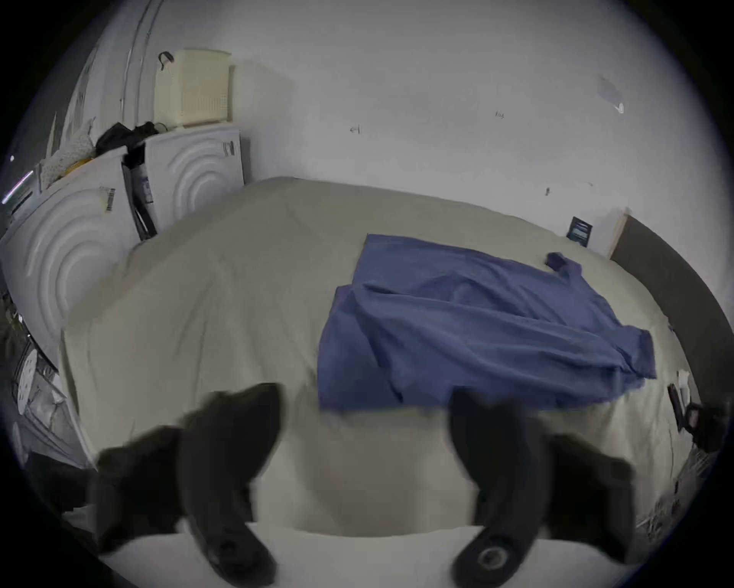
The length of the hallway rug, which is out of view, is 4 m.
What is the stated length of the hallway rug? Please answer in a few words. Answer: 4 m
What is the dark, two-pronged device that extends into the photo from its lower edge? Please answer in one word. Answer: Gripper
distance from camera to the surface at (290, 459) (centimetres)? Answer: 14
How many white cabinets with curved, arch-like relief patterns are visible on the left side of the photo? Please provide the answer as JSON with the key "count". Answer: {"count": 2}
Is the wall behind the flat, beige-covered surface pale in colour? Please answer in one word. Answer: Yes
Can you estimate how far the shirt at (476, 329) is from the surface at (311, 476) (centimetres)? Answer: 20
